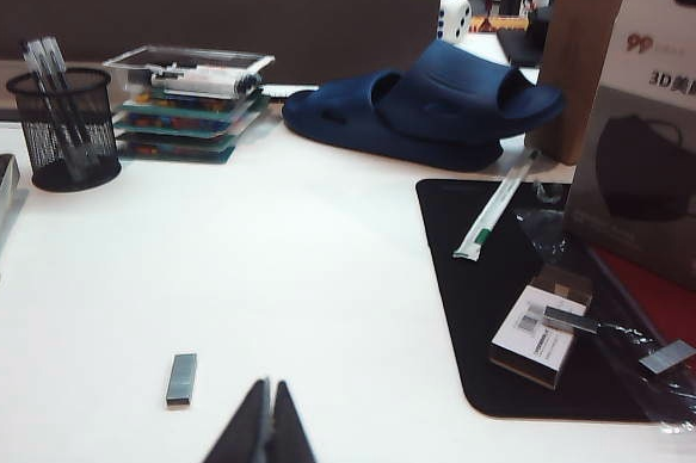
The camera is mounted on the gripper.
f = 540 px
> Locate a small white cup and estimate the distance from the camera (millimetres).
I can't answer that: there isn't a small white cup in the photo.
> Give a pixel on any staples, and its distance along the optical axis in millimetres.
x=180, y=378, 310 millimeters
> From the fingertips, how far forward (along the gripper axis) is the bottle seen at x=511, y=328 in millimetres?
There isn't a bottle in this view.
> Give the pixel coordinates of a cardboard box.
x=636, y=78
